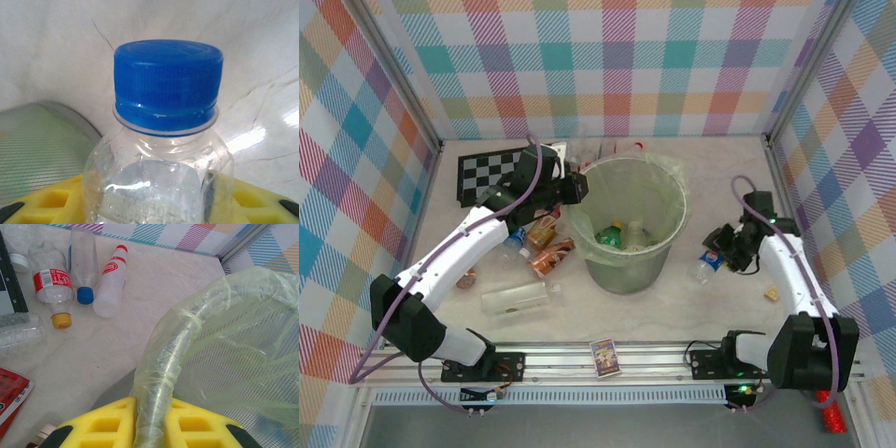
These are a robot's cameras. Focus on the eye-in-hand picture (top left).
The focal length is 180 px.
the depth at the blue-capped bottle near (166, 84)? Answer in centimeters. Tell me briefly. From the lens, the blue-capped bottle near (166, 84) is about 6 centimeters away.
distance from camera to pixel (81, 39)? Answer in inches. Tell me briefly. From where the picture was taken, pixel (81, 39) is about 8 inches away.
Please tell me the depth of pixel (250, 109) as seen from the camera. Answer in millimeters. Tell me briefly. Pixel (250, 109) is at a depth of 163 millimeters.
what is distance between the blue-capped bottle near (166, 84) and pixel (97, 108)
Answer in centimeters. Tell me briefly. distance from the blue-capped bottle near (166, 84) to pixel (97, 108) is roughly 18 centimeters
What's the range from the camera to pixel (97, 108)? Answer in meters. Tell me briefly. Seen from the camera, pixel (97, 108) lies at a depth of 0.23 meters.
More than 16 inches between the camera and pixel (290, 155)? no
